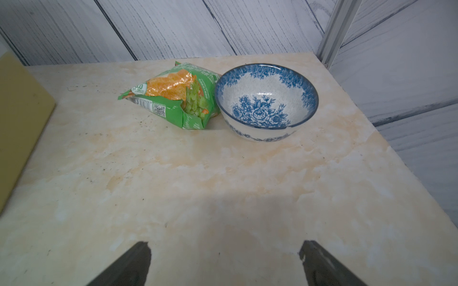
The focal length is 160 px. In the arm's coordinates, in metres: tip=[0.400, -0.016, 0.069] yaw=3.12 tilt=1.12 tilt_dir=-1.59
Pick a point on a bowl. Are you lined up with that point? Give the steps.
Bowl: pixel (266, 97)
Going straight down, the gripper lands at: (227, 256)
Gap right in the image ≈ 0.055 m
Gap up in the image ≈ 0.180 m
Image right, in the arm's axes = (cos(yaw), sin(yaw)) = (cos(3.12), sin(3.12)) = (-1.000, 0.022)
Image up, in the arm's axes = (-sin(yaw), cos(yaw)) = (-0.022, -1.000)
Move = gap right · image right + gap up · image up = 0.055 · (-1.000, 0.022) + 0.180 · (-0.022, -1.000) = (-0.059, -0.179) m
Target = tip + move = (0.400, -0.016) + (-0.059, -0.179) = (0.341, -0.195) m
Length of the move = √((-0.059)² + (-0.179)²) = 0.188 m
Lined up (within 0.02 m)? 0.188 ≥ 0.02, so no
